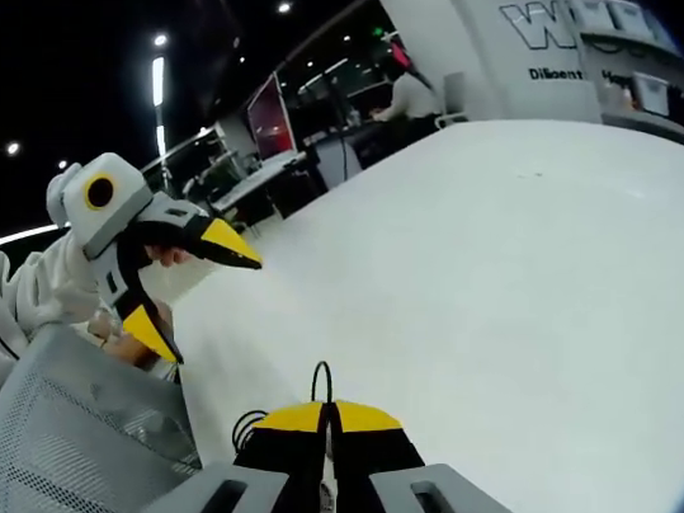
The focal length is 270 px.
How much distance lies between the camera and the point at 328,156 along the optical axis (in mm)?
2107

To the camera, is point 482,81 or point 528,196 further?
point 482,81

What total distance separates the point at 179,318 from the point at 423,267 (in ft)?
1.36

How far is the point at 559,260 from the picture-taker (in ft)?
0.66

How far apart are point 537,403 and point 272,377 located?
8.70 inches

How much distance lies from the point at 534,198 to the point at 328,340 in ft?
1.10

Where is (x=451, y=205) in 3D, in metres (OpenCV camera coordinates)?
(0.164, -0.078, 0.375)

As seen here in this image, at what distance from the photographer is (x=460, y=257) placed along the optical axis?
0.27 m

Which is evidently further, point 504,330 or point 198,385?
point 198,385

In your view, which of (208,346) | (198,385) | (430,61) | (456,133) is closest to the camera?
(198,385)

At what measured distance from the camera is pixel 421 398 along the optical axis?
0.526 ft

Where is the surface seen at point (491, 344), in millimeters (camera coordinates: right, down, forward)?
(113, 64, 171)

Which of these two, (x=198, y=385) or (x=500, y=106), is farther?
(x=500, y=106)

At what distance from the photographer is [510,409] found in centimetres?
12.4

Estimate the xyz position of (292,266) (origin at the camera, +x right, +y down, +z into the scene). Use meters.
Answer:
(-0.075, 0.014, 0.402)

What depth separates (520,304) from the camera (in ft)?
0.61

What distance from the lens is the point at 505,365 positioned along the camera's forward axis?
152 mm

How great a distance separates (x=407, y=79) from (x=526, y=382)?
222.3cm

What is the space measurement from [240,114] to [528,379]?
16.858 ft

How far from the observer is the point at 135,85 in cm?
212.8

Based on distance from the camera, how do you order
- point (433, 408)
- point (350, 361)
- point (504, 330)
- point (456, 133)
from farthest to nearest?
point (456, 133) > point (350, 361) > point (504, 330) > point (433, 408)

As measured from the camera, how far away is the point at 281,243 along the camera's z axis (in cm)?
50.3

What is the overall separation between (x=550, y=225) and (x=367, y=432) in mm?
310
